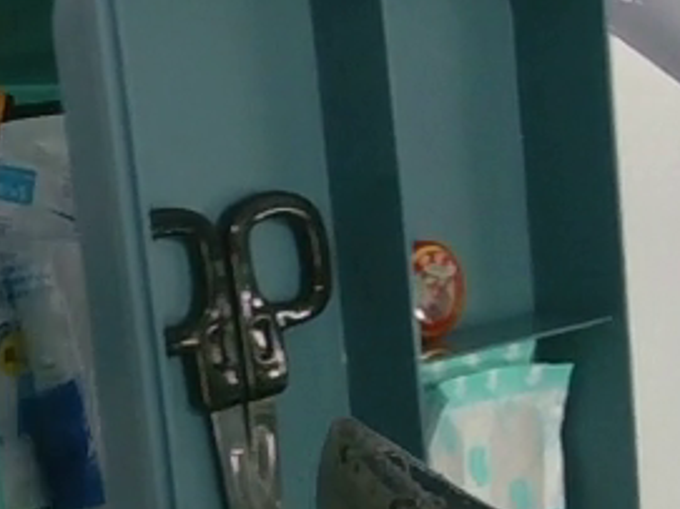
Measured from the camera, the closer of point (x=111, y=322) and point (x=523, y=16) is point (x=111, y=322).
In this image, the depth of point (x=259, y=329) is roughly 25.9 cm.
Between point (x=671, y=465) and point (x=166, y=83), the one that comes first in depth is point (x=166, y=83).
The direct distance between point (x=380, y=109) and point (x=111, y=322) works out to 8.9 cm.
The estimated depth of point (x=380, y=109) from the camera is 27.3 cm.
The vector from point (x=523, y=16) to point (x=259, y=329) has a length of 12.9 cm.
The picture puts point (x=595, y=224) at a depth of 32.7 cm.
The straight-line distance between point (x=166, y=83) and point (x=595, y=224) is 13.7 cm.
